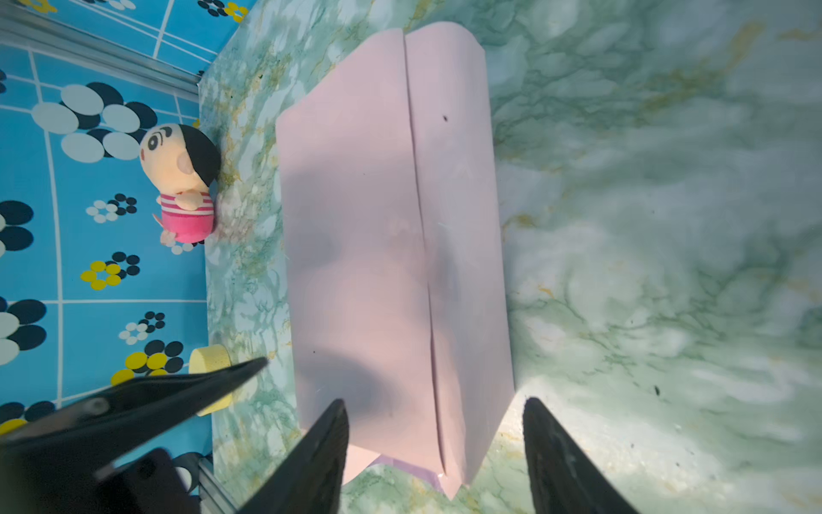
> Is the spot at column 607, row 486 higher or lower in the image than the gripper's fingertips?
lower
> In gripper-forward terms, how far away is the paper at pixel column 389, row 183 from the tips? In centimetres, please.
7.5
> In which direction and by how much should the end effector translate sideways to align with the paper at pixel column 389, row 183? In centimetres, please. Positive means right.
-1.9
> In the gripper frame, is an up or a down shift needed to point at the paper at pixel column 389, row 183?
up
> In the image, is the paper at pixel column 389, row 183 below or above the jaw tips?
above
